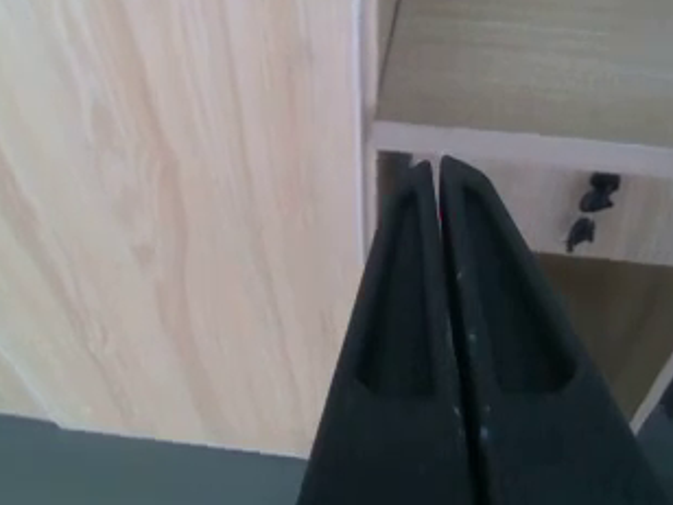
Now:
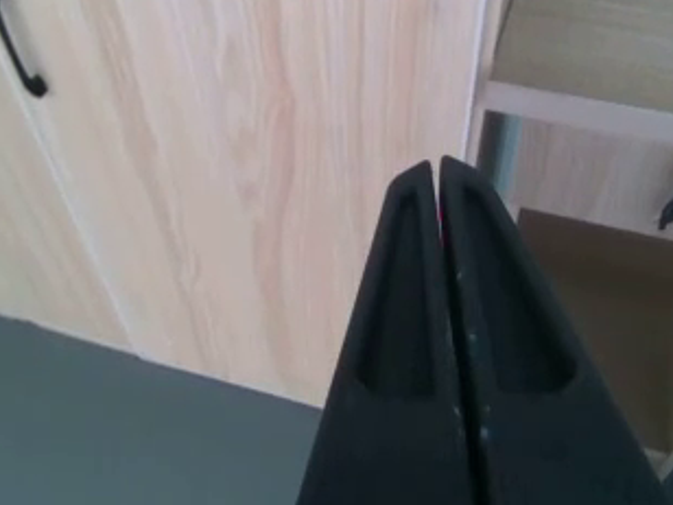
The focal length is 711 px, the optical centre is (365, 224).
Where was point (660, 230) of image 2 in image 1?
[569, 251]
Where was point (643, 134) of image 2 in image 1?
[538, 160]
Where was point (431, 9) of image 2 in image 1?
[304, 54]
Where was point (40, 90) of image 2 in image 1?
out of view
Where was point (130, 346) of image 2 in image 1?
[46, 415]
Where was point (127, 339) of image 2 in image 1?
[43, 409]
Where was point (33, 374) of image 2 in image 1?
out of view
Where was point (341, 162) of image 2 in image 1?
[236, 214]
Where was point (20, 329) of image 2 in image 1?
out of view
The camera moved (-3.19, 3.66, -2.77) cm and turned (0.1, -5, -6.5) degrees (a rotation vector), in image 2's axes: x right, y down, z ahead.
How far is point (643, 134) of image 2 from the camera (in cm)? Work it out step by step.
Same point in image 1: (538, 160)
Lens distortion: small
With the camera's turn undone = (538, 160) rotated by (-0.1, 5, 6.5) degrees = (611, 184)
Shift in y = 184 - 134 = 50 px
Pixels from centre = 184 - 224 = -40 px
Depth = (focal length × move down - pixels from centre × move ahead) / shift = (711 × 3.66 - (-40) × (-2.77)) / 50 = (2602.26 - 110.8) / 50 = 2491.46 / 50 = 49.8 cm
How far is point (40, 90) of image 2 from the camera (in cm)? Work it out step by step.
Same point in image 1: out of view, so can't triangulate
Estimated depth ≈ 62.7 cm
